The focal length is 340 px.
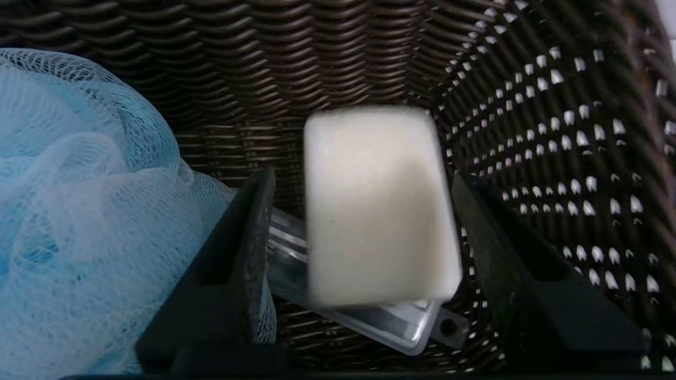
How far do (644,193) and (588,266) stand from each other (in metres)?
0.03

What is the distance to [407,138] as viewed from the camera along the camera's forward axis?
0.523 feet

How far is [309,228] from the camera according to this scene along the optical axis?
0.15 m

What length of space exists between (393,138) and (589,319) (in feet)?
0.35

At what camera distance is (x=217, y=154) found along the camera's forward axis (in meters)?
0.18

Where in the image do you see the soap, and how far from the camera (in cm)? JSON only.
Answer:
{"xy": [377, 206], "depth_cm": 15.2}

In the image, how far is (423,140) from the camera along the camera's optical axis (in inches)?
6.30

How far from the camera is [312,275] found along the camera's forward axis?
0.493ft

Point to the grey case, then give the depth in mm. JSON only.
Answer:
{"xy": [406, 325], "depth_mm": 156}

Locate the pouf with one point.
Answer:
[89, 210]

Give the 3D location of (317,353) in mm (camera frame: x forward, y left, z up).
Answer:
(166, 10, -79)

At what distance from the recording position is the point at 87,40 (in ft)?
0.41

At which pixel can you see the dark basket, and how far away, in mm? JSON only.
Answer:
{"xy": [555, 105], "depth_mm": 123}

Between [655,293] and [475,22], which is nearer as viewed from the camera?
[655,293]

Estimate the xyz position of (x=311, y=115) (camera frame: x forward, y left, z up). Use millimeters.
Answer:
(173, 13, 39)

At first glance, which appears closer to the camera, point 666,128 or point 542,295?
point 542,295

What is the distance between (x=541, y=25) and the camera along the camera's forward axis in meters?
0.12

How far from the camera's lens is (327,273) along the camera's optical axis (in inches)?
5.84

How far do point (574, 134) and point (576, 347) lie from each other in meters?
0.08

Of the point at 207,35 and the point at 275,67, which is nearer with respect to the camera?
the point at 207,35

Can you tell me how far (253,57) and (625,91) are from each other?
13.2cm
